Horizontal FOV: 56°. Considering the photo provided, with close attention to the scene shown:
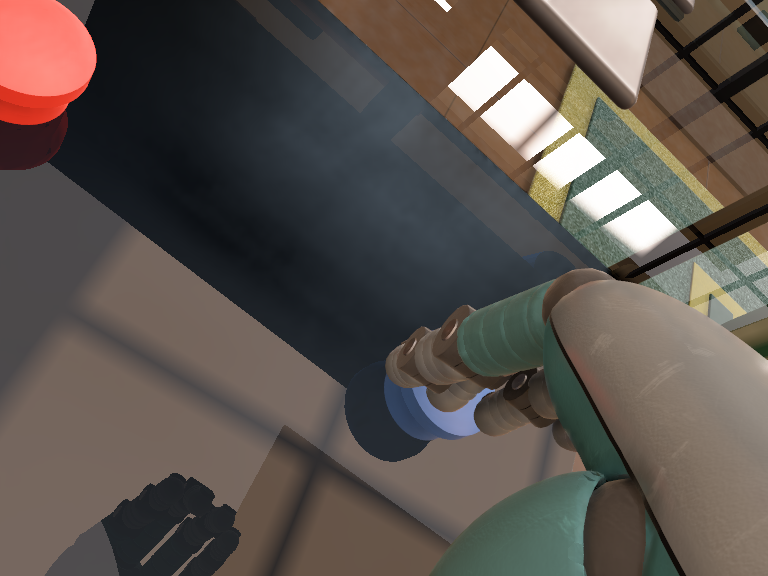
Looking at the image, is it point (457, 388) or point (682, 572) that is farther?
point (457, 388)

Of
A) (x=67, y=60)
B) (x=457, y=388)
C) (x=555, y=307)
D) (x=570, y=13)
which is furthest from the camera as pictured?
(x=570, y=13)

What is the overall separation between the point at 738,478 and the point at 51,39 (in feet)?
0.94

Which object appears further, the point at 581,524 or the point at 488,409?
the point at 488,409

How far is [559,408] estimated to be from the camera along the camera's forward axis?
119 millimetres

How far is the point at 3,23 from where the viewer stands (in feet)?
0.89

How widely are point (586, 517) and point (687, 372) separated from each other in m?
0.03

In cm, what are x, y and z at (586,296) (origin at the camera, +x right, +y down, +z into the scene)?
(3.6, 0.2, 12.9)

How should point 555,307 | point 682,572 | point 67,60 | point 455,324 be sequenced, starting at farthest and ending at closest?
point 67,60, point 455,324, point 555,307, point 682,572

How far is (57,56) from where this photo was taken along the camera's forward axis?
27.8 centimetres

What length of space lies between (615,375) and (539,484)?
2.0 centimetres

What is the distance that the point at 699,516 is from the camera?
0.268ft

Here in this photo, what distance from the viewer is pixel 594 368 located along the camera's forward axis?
0.367 ft

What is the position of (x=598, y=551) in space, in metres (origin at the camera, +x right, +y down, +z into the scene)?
(0.027, 0.033, 0.091)

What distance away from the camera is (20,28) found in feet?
0.90

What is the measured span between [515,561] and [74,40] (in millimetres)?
272

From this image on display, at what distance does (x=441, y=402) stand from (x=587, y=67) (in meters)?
0.45

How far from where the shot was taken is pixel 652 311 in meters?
0.12

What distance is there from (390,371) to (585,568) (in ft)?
0.42

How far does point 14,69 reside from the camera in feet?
0.88

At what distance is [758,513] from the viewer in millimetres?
78

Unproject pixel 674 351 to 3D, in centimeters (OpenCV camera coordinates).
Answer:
(4.3, 0.9, 10.6)

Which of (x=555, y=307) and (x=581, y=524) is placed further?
(x=555, y=307)
